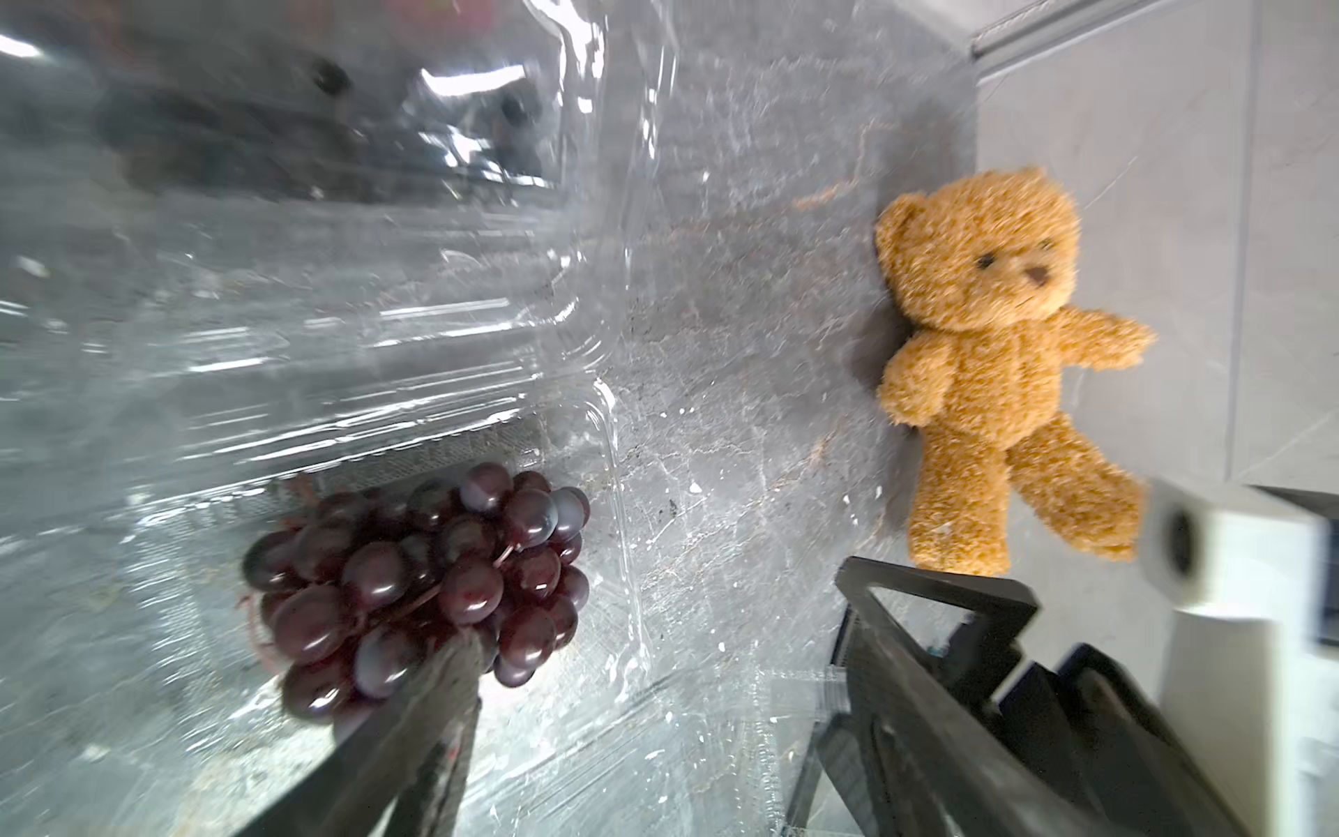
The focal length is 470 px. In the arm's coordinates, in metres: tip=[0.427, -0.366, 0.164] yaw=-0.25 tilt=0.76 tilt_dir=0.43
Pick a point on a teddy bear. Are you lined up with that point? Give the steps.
Teddy bear: pixel (978, 248)
Spot straight below the gripper: (531, 557)
Offset right in the image ≈ 0.323 m
Offset up in the image ≈ 0.145 m
Image right, in the arm's axes = (cos(yaw), sin(yaw)) = (cos(-0.25), sin(-0.25)) = (0.969, -0.247)
Image up, in the arm's axes = (-sin(yaw), cos(yaw)) = (0.247, 0.969)
Move = offset right × image right + offset up × image up = 0.323 × (0.969, -0.247) + 0.145 × (0.247, 0.969) = (0.349, 0.061) m
New position = tip + move = (0.427, -0.366) + (0.349, 0.061) = (0.776, -0.305) m
Length of the move = √(0.349² + 0.061²) = 0.354 m
Lined up (within 0.02 m)? 0.354 ≥ 0.02, so no
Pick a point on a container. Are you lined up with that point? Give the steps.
Container: pixel (323, 201)
Spot straight below the gripper: (531, 557)
Offset right in the image ≈ -0.055 m
Offset up in the image ≈ 0.119 m
Image right, in the arm's axes = (cos(yaw), sin(yaw)) = (cos(-0.25), sin(-0.25)) = (0.969, -0.247)
Image up, in the arm's axes = (-sin(yaw), cos(yaw)) = (0.247, 0.969)
Move = offset right × image right + offset up × image up = -0.055 × (0.969, -0.247) + 0.119 × (0.247, 0.969) = (-0.024, 0.129) m
New position = tip + move = (0.427, -0.366) + (-0.024, 0.129) = (0.403, -0.237) m
Length of the move = √((-0.024)² + 0.129²) = 0.131 m
Lined up (within 0.02 m)? 0.131 ≥ 0.02, so no
